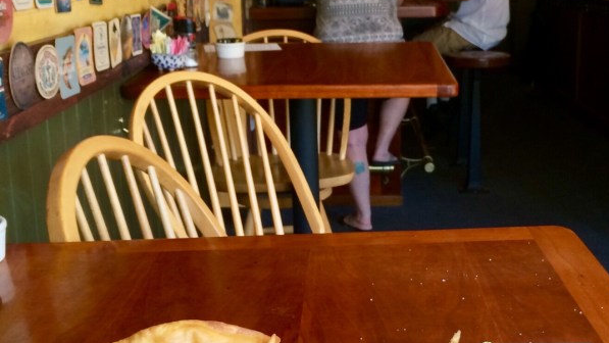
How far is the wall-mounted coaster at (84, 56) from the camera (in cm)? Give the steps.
Endpoints: (81, 27), (87, 85)
Physical size ≈ 14.4 cm
Size in pixels = sqrt((87 - 81)^2 + (85 - 27)^2) = 58 px
Focal length ≈ 810 px
Depth = focal length * physical size / size in pixels = 810 * 14.4 / 58 = 201.1 cm
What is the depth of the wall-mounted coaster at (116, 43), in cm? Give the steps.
Endpoints: (114, 18), (116, 67)
Physical size ≈ 13.7 cm
Size in pixels = sqrt((116 - 114)^2 + (67 - 18)^2) = 49 px
Depth = focal length * physical size / size in pixels = 810 * 13.7 / 49 = 226.5 cm
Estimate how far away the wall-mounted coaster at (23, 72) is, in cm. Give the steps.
Endpoints: (18, 42), (25, 109)
Physical size ≈ 13.2 cm
Size in pixels = sqrt((25 - 18)^2 + (109 - 42)^2) = 67 px
Depth = focal length * physical size / size in pixels = 810 * 13.2 / 67 = 159.6 cm
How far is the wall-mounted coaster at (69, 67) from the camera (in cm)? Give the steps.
Endpoints: (63, 36), (71, 97)
Physical size ≈ 13.9 cm
Size in pixels = sqrt((71 - 63)^2 + (97 - 36)^2) = 62 px
Depth = focal length * physical size / size in pixels = 810 * 13.9 / 62 = 181.6 cm
